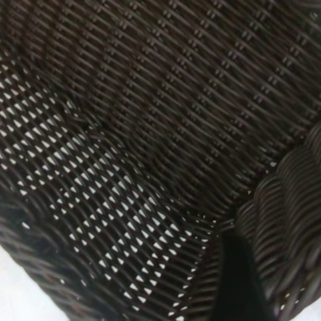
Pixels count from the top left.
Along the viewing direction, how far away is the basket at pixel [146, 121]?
10.5 inches.
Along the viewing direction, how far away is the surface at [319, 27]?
8.3 inches.
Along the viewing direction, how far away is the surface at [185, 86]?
9.8 inches.
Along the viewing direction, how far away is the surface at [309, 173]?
7.7 inches.
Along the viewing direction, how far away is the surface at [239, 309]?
3.4 inches.
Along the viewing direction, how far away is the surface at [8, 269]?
15.1 inches.
